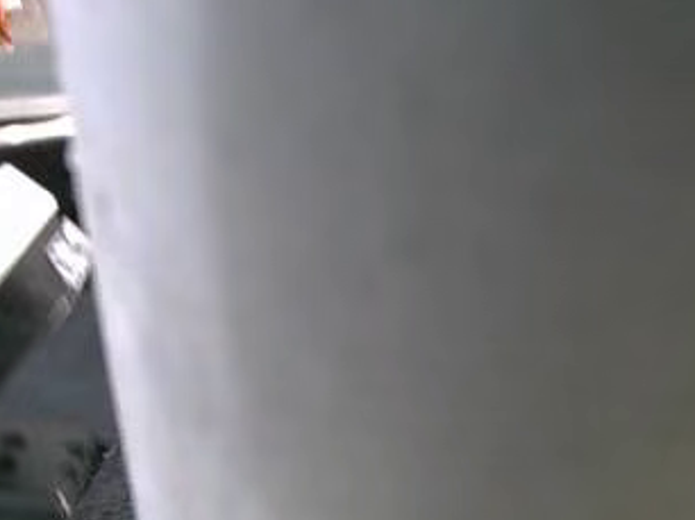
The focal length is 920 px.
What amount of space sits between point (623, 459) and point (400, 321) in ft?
0.045

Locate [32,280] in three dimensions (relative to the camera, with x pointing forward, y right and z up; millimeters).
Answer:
(168, -58, -4)

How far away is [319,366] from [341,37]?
0.017m

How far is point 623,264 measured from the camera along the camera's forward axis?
0.044 meters

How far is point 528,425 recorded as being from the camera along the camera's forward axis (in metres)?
0.047

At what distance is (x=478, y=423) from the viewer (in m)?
0.047

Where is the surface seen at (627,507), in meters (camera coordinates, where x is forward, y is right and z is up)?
(0.048, 0.015, -0.013)

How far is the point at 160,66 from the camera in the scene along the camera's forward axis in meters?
0.048

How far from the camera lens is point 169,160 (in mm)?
49

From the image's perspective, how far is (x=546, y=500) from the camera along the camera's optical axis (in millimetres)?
48

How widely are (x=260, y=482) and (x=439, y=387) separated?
13mm

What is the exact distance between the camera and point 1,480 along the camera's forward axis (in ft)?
0.596

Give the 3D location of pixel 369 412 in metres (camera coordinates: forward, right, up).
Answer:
(0.049, 0.001, -0.008)

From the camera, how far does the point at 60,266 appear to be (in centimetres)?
17.2

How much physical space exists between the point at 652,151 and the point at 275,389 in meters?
0.023

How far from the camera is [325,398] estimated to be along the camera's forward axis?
0.162ft
